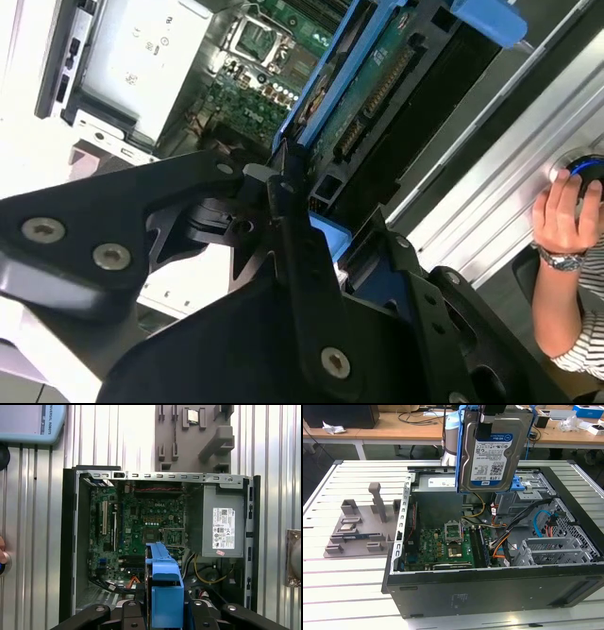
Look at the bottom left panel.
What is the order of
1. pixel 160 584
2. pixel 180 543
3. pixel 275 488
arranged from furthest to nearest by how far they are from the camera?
pixel 275 488
pixel 180 543
pixel 160 584

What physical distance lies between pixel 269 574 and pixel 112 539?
444 millimetres

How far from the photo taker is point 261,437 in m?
0.521

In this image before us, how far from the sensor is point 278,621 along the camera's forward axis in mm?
517

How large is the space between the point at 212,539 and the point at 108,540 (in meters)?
0.264

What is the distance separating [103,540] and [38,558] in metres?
0.188

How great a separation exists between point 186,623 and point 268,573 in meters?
0.512

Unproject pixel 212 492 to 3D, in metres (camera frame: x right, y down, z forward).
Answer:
(0.119, -0.053, 0.353)

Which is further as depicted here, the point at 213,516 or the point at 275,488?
the point at 275,488

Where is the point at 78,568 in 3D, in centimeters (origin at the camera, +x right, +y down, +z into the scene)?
(-13.7, 9.4, 35.8)

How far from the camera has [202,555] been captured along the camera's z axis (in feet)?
1.152

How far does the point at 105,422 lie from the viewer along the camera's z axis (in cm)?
51.1

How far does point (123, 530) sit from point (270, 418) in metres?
0.517

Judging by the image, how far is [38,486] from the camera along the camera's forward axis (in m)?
0.504

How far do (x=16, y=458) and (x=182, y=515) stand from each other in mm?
478

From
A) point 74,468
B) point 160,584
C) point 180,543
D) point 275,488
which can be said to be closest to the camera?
point 160,584

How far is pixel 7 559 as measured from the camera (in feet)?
1.593

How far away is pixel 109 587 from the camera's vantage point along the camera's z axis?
0.416 m

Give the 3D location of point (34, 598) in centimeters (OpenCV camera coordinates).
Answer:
(-31.1, 21.5, 50.0)

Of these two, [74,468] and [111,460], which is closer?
[74,468]

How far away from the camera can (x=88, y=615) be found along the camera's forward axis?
0.325ft

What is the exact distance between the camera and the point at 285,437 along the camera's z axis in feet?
1.713

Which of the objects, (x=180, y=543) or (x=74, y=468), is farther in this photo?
(x=180, y=543)
